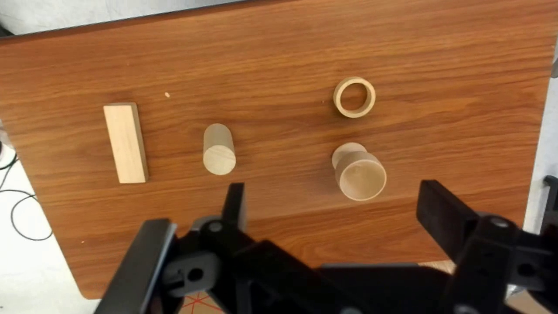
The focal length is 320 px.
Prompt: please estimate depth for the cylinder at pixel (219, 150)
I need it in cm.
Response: 31.0 cm

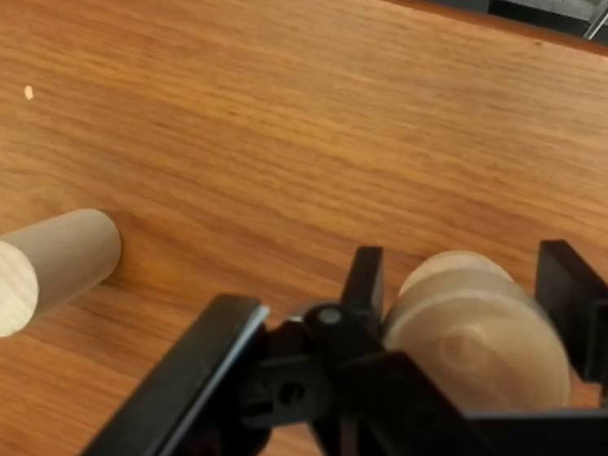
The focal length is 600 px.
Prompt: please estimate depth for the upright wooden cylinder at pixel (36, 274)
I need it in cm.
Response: 20.5 cm

